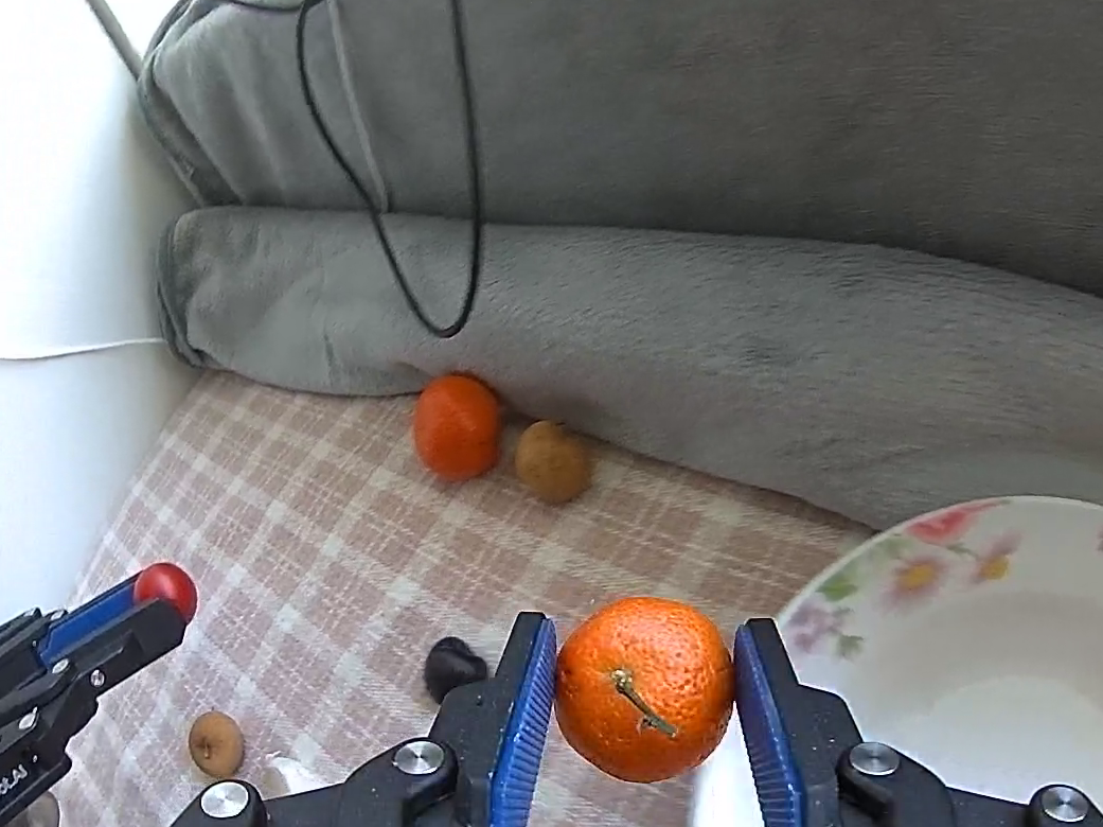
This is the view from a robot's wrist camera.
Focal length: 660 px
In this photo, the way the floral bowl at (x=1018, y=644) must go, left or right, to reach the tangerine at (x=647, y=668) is left.
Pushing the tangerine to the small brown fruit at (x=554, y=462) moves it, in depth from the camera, farther
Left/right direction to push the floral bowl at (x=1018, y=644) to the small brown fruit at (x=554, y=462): left.
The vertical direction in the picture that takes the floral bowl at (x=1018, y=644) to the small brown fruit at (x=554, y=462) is up.
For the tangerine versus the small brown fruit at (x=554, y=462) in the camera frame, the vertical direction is down.
